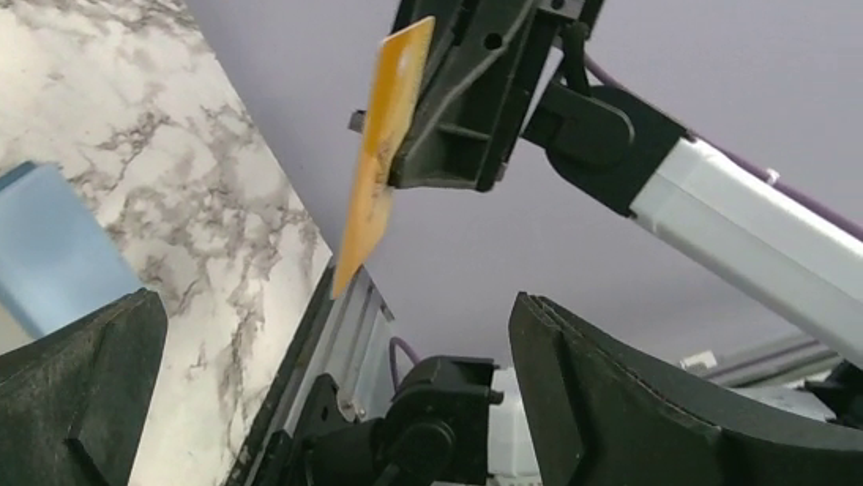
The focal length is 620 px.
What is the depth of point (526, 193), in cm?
66.1
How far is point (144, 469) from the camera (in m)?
0.32
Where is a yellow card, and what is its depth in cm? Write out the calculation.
Position in the image: (406, 49)
Edge pixels: (352, 277), (409, 27)
Size in the image = sqrt((409 - 352)^2 + (277 - 27)^2) = 256 px
Physical size ≈ 8.0 cm
Distance = focal length * physical size / size in the image = 620 * 8.0 / 256 = 19.4 cm
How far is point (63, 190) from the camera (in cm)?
31.0
